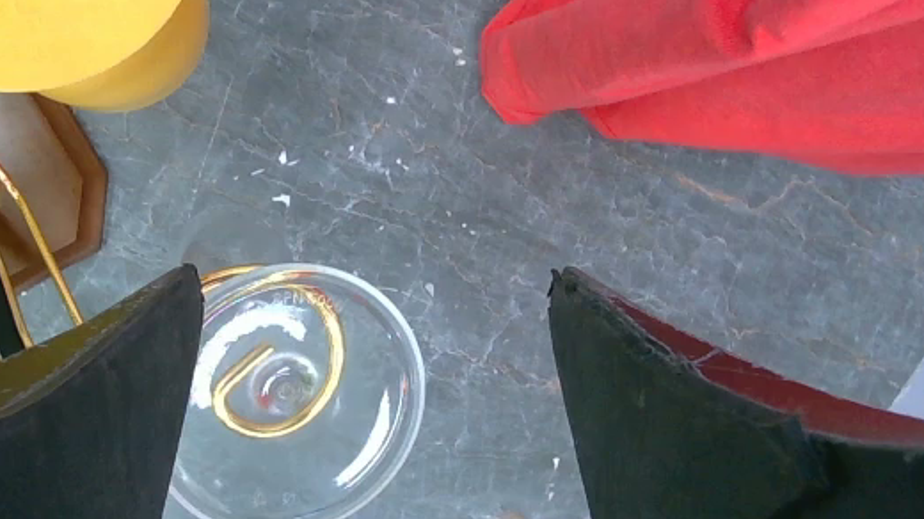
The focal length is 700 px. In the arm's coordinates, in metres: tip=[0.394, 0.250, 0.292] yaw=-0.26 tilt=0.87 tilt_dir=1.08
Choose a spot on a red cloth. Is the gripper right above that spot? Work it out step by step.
Red cloth: at (786, 32)
Going straight down, the gripper lands at: (252, 216)
Offset right in the picture ≈ 0.125 m
Offset up in the picture ≈ 0.065 m
Picture right, in the arm's axes = (cos(yaw), sin(yaw)) = (cos(-0.26), sin(-0.26)) = (0.966, -0.257)
Picture up, in the arm's axes = (-sin(yaw), cos(yaw)) = (0.257, 0.966)
Move = offset right × picture right + offset up × picture up = 0.125 × (0.966, -0.257) + 0.065 × (0.257, 0.966) = (0.137, 0.031) m
Goal = tip + move = (0.394, 0.250) + (0.137, 0.031) = (0.531, 0.281) m
Distance to move = √(0.137² + 0.031²) = 0.140 m
Lined up (within 0.02 m)? 0.140 ≥ 0.02, so no
